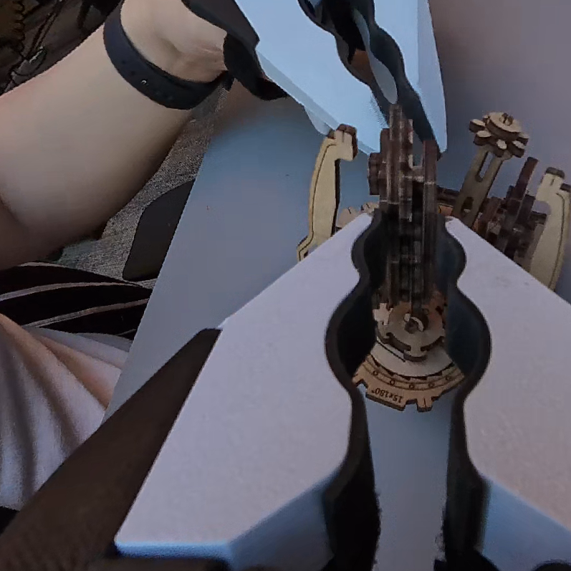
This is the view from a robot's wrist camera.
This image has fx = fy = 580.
[INFO] the point at <126, 8> distance to camera: 311 mm.
[INFO] the point at <119, 143> behind the point at <450, 211> (depth): 221 mm.
[INFO] depth separation the point at <405, 158> to the point at <151, 352>: 187 mm.
[INFO] farther from camera (the point at <81, 261> vs the point at <468, 8>): The point at <81, 261>.
[INFO] straight-line distance the point at <151, 352> to the point at <81, 261>: 2007 mm.
